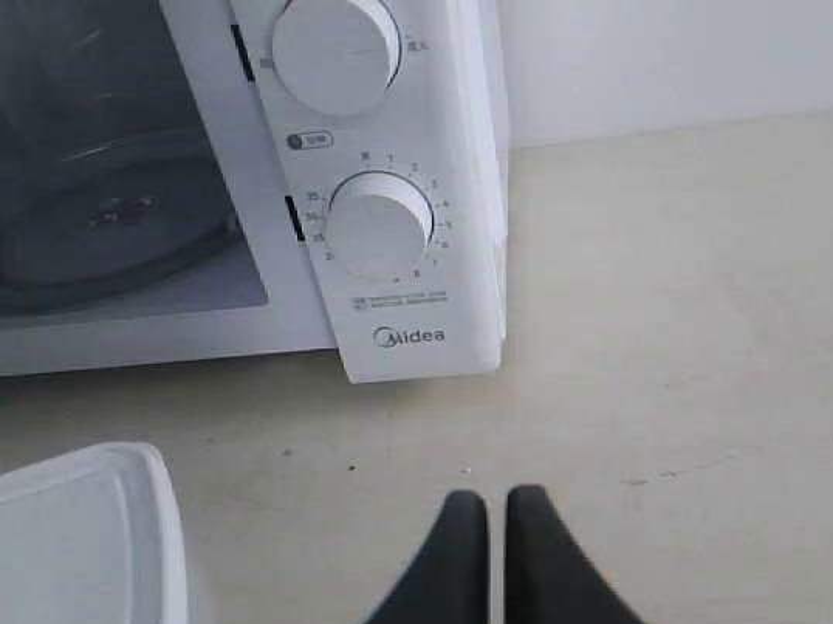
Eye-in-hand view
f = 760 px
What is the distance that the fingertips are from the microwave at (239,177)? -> 290 mm
